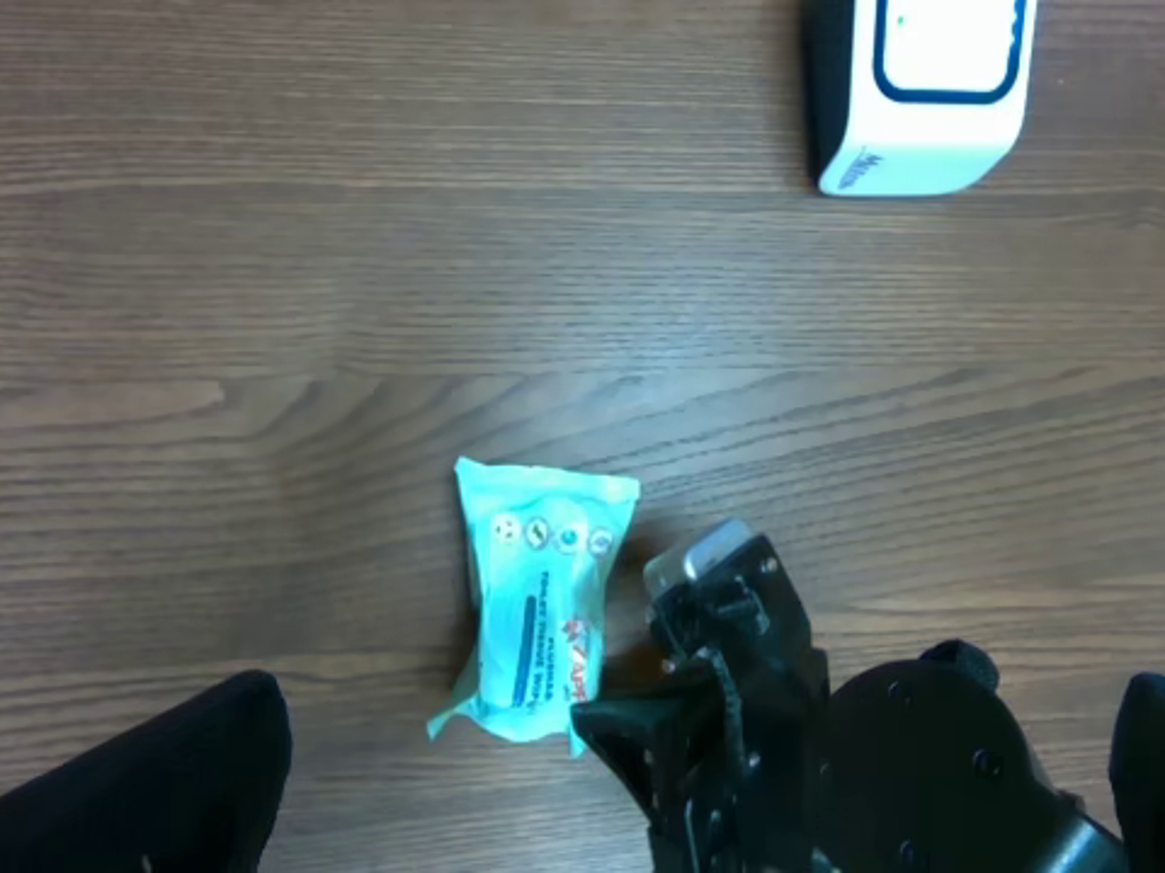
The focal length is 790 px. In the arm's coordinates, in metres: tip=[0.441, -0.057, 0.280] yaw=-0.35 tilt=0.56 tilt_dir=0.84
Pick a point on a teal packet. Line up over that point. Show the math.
Teal packet: pixel (547, 517)
Where the gripper would land: (551, 546)
Gap right in the picture ≈ -0.001 m
Gap up in the picture ≈ 0.012 m
Picture right, in the arm's axes = (cos(yaw), sin(yaw)) = (cos(-0.35), sin(-0.35)) = (0.939, -0.343)
Picture up, in the arm's axes = (-sin(yaw), cos(yaw)) = (0.343, 0.939)
Move = gap right · picture right + gap up · picture up = -0.001 · (0.939, -0.343) + 0.012 · (0.343, 0.939) = (0.003, 0.012) m
Target = tip + move = (0.441, -0.057) + (0.003, 0.012) = (0.444, -0.045) m
Distance to move = √(0.003² + 0.012²) = 0.012 m
Lined up before moving (within 0.02 m)? 0.012 < 0.02, so yes
